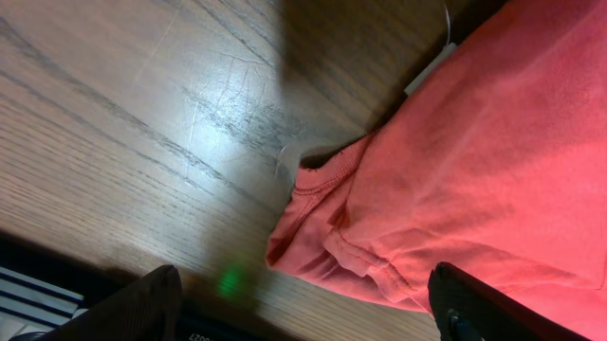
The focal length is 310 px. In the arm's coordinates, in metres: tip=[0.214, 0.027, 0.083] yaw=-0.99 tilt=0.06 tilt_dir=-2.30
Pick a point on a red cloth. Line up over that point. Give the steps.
Red cloth: at (469, 188)
Where the gripper would land: (302, 148)
Gap right in the image ≈ 0.090 m
Gap up in the image ≈ -0.012 m
Image right, in the arm's axes = (cos(yaw), sin(yaw)) = (cos(-0.99), sin(-0.99)) = (0.549, -0.836)
Image up, in the arm's axes = (-sin(yaw), cos(yaw)) = (0.836, 0.549)
Move = gap right * image right + gap up * image up = 0.090 * (0.549, -0.836) + (-0.012) * (0.836, 0.549) = (0.039, -0.082) m
Goal = tip + move = (0.214, 0.027) + (0.039, -0.082) = (0.253, -0.055) m
Distance to move = sqrt(0.039^2 + (-0.082)^2) = 0.091 m
Lined up before the move (within 0.02 m)? 0.091 >= 0.02, so no
